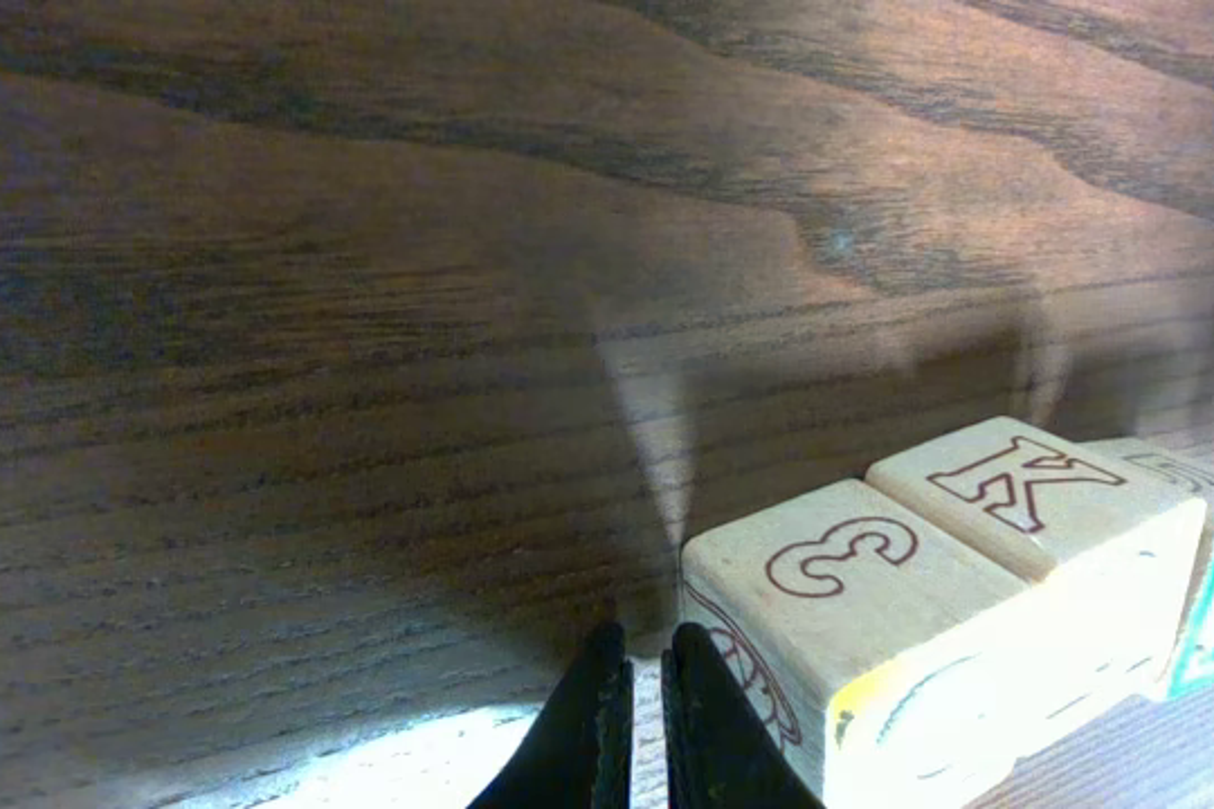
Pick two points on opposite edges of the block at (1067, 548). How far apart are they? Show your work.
Actual size ≈ 4.3 cm
Edge pixels: (993, 418), (1146, 687)
Size in the image = √((1146 − 993)² + (687 − 418)²) = 309 px
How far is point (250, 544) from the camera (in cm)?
7.1
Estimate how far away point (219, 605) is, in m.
0.072
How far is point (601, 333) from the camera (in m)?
0.081
